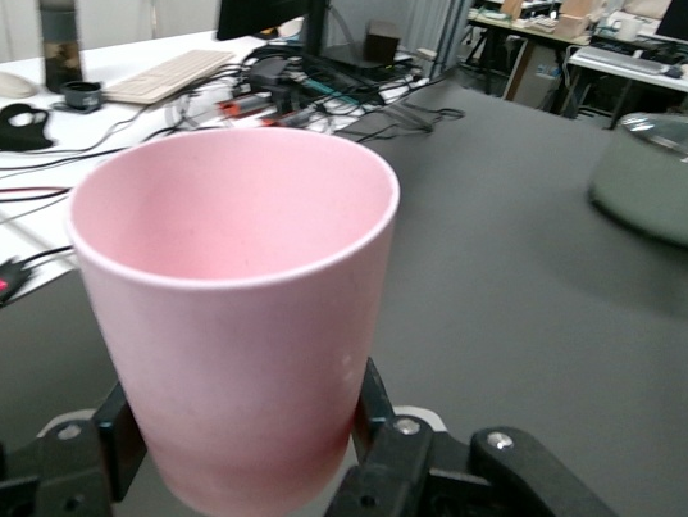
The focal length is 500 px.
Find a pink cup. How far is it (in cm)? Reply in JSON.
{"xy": [232, 248], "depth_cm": 14.2}
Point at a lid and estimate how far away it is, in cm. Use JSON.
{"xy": [664, 131], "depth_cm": 75.0}
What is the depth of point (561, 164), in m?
0.971
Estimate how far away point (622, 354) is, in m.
0.528
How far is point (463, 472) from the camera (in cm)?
10.4
